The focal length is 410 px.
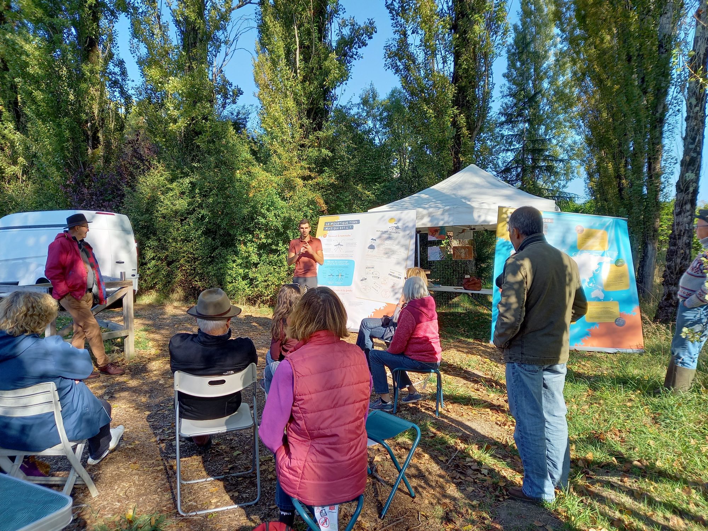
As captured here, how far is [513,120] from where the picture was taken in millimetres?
18766

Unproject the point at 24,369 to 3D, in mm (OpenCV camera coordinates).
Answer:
(-1881, 593, 2342)

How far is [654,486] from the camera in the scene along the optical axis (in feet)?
9.56

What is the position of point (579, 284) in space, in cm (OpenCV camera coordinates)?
(149, 12, 270)

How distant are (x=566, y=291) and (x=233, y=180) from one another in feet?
31.4

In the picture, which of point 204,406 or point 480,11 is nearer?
point 204,406

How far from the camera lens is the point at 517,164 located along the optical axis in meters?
18.3

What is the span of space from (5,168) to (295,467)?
67.7ft

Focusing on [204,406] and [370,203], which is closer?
[204,406]

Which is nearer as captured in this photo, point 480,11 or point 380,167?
point 480,11

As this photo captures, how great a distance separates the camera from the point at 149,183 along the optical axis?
10805mm

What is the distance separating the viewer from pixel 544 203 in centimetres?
753

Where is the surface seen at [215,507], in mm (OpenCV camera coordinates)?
(-899, 1568, 2656)

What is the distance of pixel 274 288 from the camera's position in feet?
33.5

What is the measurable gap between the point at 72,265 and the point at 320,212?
765 centimetres

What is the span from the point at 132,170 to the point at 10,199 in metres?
7.11

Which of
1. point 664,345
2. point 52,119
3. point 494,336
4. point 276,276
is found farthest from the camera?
point 52,119

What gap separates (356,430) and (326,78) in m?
12.7

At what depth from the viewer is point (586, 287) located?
20.7 feet

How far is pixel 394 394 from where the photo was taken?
404 cm

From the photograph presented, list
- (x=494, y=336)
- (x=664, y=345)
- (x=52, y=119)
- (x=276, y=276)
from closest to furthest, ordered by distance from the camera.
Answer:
(x=494, y=336), (x=664, y=345), (x=276, y=276), (x=52, y=119)

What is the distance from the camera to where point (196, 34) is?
12383 mm

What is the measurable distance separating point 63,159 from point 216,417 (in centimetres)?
1432
